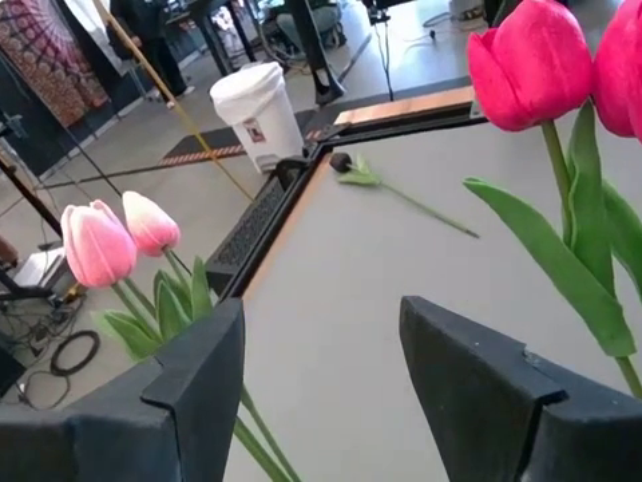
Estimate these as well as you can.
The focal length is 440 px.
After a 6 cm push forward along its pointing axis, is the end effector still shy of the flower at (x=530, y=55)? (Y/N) Y
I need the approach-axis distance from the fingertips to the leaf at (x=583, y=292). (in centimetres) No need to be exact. 7 cm
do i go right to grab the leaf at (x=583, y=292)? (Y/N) Y
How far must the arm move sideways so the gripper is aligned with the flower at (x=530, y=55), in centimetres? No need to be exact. right by 8 cm
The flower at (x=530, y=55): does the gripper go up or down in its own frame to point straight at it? up
